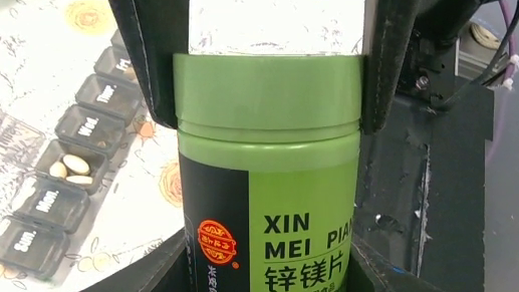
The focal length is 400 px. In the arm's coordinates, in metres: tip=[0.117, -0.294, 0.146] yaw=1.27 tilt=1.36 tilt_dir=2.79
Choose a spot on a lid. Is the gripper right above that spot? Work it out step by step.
Lid: pixel (264, 94)
Spot straight below the gripper: (269, 236)
Gap right in the image ~ -0.016 m
Gap up in the image ~ 0.002 m
Image right, in the arm's axes = (cos(yaw), sin(yaw)) = (cos(1.27), sin(1.27)) = (0.296, 0.955)
Image up, in the arm's axes = (-sin(yaw), cos(yaw)) = (-0.955, 0.296)
Move = gap right * image right + gap up * image up = -0.016 * (0.296, 0.955) + 0.002 * (-0.955, 0.296) = (-0.007, -0.015) m
Target = tip + move = (0.117, -0.294) + (-0.007, -0.015) = (0.110, -0.309) m
Length of the move = sqrt((-0.007)**2 + (-0.015)**2) = 0.017 m
Lined up (within 0.02 m)? 0.017 < 0.02, so yes
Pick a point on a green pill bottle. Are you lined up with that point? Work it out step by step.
Green pill bottle: pixel (268, 124)
Spot straight below the gripper: (269, 236)
Gap right in the image ~ -0.014 m
Gap up in the image ~ -0.001 m
Image right, in the arm's axes = (cos(yaw), sin(yaw)) = (cos(1.27), sin(1.27)) = (0.296, 0.955)
Image up, in the arm's axes = (-sin(yaw), cos(yaw)) = (-0.955, 0.296)
Move = gap right * image right + gap up * image up = -0.014 * (0.296, 0.955) + (-0.001) * (-0.955, 0.296) = (-0.003, -0.014) m
Target = tip + move = (0.117, -0.294) + (-0.003, -0.014) = (0.114, -0.308) m
Length of the move = sqrt((-0.003)**2 + (-0.014)**2) = 0.014 m
Lined up (within 0.02 m)? 0.014 < 0.02, so yes
